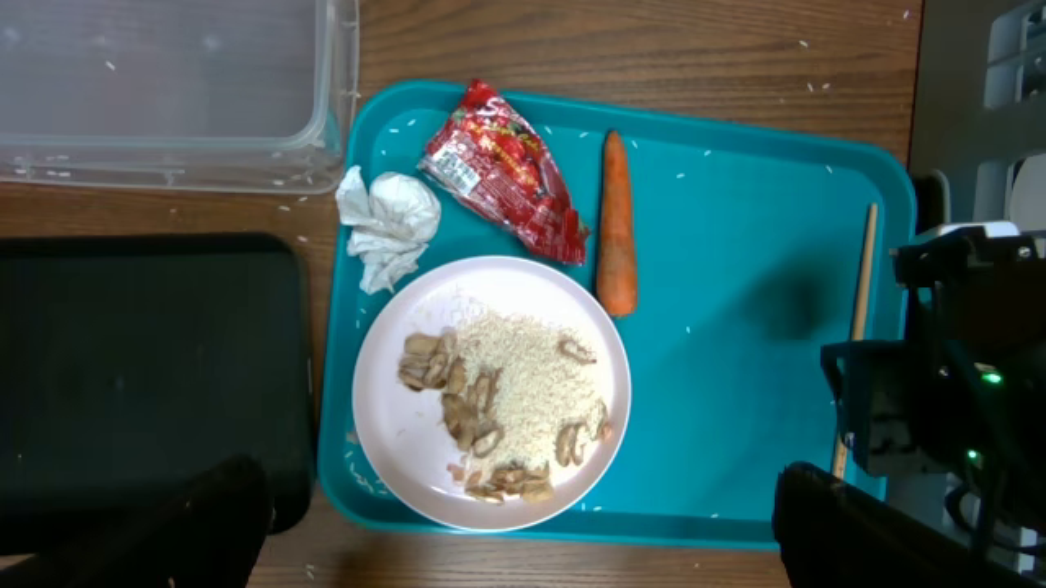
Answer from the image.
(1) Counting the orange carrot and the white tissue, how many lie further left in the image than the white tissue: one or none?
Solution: none
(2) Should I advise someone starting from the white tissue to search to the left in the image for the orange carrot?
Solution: no
